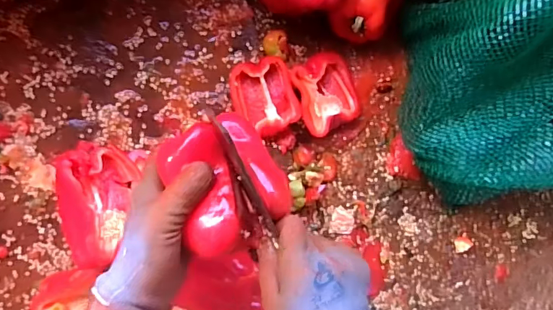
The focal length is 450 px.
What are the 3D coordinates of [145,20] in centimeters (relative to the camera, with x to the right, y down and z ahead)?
(-15.4, -15.9, 52.6)

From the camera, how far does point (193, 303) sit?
481mm

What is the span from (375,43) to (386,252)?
27.7cm

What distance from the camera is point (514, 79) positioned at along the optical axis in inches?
19.33

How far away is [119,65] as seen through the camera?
52.1 cm

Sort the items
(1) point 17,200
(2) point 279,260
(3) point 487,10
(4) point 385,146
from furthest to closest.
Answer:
1. (4) point 385,146
2. (1) point 17,200
3. (3) point 487,10
4. (2) point 279,260

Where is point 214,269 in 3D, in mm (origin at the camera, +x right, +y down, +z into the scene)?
(-66, 121, 472)

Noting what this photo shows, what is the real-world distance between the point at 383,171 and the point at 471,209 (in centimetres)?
13.7

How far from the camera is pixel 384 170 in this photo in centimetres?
58.8

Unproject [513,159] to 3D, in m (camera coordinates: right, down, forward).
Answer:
(0.265, 0.005, 0.500)

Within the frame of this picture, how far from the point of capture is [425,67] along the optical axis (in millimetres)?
491

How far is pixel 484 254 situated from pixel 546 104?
0.229 m

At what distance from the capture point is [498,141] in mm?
499

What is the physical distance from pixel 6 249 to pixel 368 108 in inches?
18.25

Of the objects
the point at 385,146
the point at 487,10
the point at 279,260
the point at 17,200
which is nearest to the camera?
the point at 279,260

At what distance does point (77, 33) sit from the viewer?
1.688 ft

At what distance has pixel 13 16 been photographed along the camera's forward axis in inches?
19.81

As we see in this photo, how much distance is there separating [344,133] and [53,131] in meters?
0.350

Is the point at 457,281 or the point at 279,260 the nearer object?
the point at 279,260

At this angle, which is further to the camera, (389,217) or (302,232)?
(389,217)

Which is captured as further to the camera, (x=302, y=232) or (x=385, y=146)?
(x=385, y=146)

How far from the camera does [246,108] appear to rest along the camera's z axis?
1.749ft

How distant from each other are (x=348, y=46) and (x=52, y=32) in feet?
1.173
